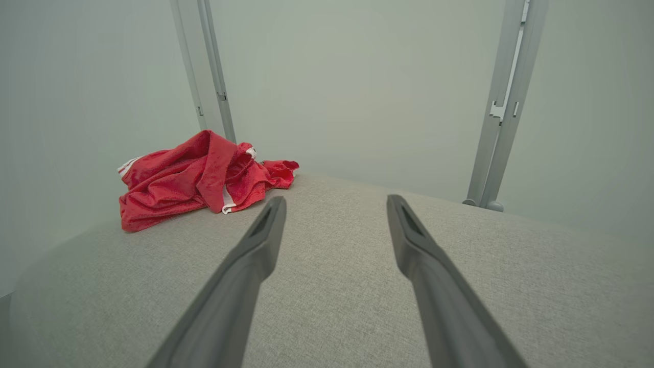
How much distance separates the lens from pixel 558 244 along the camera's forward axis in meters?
0.318

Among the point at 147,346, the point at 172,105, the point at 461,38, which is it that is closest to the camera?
the point at 147,346

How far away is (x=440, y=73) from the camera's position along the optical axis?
0.581 metres

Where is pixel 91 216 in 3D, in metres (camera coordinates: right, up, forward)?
(-0.664, -0.094, 0.689)

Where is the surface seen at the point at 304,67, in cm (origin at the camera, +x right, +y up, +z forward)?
(-6.3, 34.7, 75.1)

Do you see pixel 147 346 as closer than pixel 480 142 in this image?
Yes

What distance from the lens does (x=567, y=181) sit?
53.7cm

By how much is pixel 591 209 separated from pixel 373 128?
0.532 m

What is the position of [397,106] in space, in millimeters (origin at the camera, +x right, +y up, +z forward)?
(188, 202, 660)

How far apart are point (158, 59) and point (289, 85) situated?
414 mm

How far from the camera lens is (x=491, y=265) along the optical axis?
286 mm

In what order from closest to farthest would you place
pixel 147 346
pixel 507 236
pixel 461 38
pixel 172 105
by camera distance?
pixel 147 346, pixel 507 236, pixel 461 38, pixel 172 105

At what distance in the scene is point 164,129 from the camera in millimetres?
821

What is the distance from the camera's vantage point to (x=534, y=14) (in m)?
0.458

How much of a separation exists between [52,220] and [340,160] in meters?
0.799

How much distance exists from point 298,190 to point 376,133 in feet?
1.124

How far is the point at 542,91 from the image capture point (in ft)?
1.652

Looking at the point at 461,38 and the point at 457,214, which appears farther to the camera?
the point at 461,38

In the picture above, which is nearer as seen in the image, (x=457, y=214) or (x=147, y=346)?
(x=147, y=346)

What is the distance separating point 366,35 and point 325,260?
57.7 cm

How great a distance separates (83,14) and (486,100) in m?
1.003

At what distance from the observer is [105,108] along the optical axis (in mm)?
679

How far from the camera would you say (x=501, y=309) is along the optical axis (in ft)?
0.776
